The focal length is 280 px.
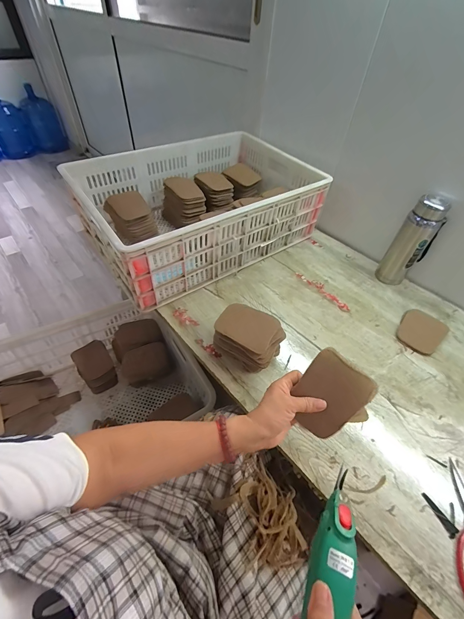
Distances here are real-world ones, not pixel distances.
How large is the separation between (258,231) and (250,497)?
580 mm

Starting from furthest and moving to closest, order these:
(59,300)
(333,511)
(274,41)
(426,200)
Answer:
(59,300) → (274,41) → (426,200) → (333,511)

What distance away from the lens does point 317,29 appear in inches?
29.58

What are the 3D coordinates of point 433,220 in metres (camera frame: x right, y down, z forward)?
(0.465, -0.206, 0.635)

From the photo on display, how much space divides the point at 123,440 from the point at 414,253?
75.5cm

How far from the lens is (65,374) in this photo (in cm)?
89.9

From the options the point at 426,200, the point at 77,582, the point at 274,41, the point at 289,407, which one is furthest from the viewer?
the point at 274,41

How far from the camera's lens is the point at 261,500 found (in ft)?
1.40

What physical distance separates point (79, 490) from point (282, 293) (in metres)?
0.57

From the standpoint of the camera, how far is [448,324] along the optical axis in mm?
683

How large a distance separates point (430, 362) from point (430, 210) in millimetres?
342

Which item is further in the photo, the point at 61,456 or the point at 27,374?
the point at 27,374

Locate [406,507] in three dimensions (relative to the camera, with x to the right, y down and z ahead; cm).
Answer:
(26.9, 30.5, 42.5)

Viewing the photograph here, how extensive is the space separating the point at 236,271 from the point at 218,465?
0.47 metres

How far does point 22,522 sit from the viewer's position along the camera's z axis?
0.694 feet

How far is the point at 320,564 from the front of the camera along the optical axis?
10.97 inches

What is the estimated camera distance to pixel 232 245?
69.3 centimetres

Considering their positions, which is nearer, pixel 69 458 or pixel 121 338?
pixel 69 458

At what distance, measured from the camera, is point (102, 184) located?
0.81m

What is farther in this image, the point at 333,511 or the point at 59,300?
the point at 59,300

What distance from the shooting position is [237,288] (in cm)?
72.8

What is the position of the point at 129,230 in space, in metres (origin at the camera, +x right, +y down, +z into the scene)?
(-0.290, -0.226, 0.780)

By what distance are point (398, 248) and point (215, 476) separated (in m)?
0.68
